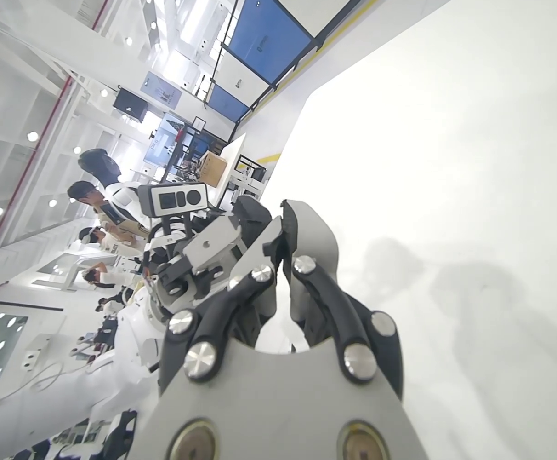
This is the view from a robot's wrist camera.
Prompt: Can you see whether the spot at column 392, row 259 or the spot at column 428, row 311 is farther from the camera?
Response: The spot at column 392, row 259.

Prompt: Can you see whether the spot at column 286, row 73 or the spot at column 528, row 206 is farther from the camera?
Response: The spot at column 286, row 73.

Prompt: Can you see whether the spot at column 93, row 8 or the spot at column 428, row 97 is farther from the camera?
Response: The spot at column 93, row 8.

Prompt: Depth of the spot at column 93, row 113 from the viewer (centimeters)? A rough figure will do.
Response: Approx. 437 centimeters.

